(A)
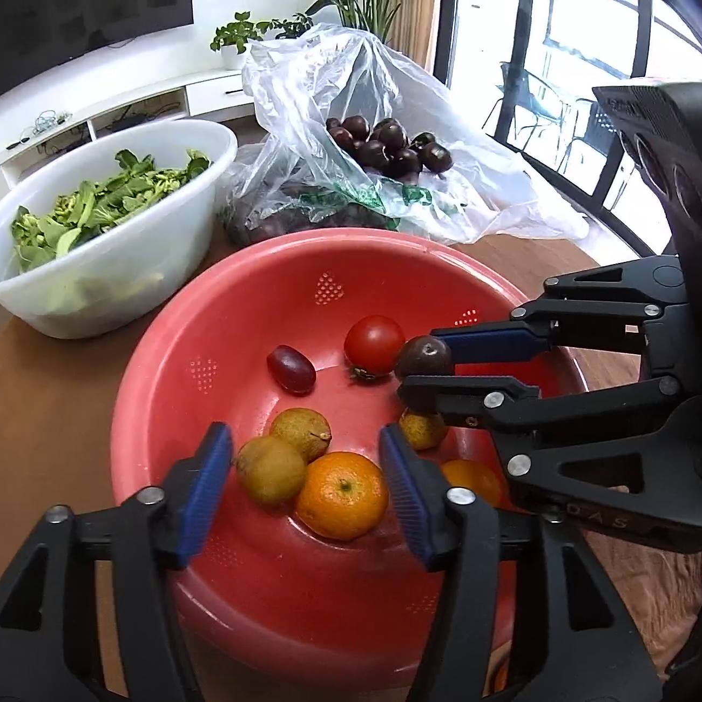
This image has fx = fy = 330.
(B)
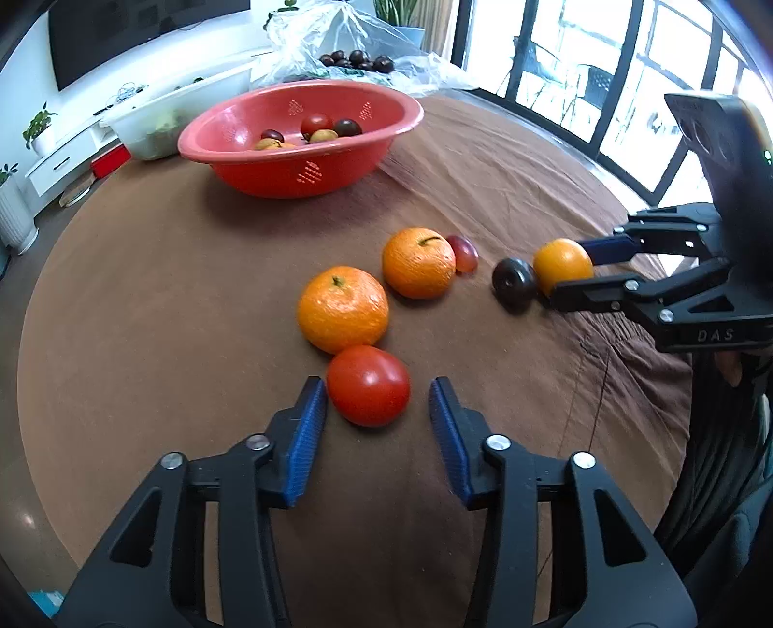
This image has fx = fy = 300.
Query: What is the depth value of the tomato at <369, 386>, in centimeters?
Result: 10.2
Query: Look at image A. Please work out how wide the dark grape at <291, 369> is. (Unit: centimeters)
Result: 2.0
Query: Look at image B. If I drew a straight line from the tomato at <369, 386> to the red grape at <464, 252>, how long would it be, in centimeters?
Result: 10.0
